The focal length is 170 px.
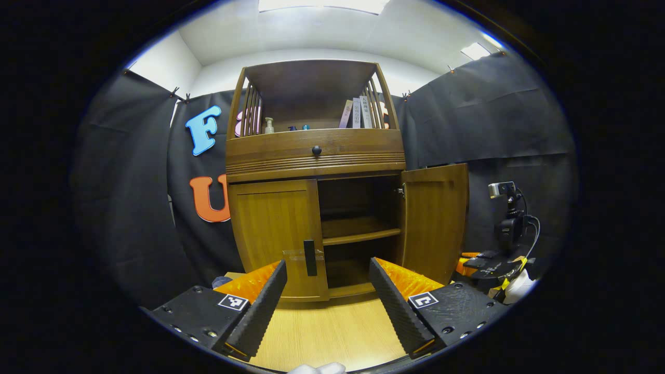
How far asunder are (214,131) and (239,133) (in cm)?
16.3

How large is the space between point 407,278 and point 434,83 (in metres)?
1.27

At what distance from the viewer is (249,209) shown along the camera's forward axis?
0.41 meters

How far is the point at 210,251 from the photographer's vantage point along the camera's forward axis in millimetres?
722

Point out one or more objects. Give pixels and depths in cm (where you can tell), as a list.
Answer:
- shoe cabinet [315, 156]: 42.2 cm
- bare shelf [359, 234]: 47.7 cm
- wooden table [326, 337]

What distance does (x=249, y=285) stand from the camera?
8.9 centimetres

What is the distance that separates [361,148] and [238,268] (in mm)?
967

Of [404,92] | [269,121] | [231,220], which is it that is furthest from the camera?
[404,92]

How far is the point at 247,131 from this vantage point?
540 mm

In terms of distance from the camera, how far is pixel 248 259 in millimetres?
424

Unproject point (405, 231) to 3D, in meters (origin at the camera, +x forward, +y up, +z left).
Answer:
(0.447, -0.140, -0.223)

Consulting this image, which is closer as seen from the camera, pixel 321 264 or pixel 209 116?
pixel 321 264

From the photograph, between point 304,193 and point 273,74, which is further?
point 273,74

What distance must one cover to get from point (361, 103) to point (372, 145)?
35.6 centimetres

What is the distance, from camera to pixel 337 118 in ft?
2.54

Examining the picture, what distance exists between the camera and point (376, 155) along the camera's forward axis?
43.9cm

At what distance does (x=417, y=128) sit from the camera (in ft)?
3.33

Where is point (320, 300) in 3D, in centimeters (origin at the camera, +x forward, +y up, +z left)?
(47.3, -45.0, 3.8)
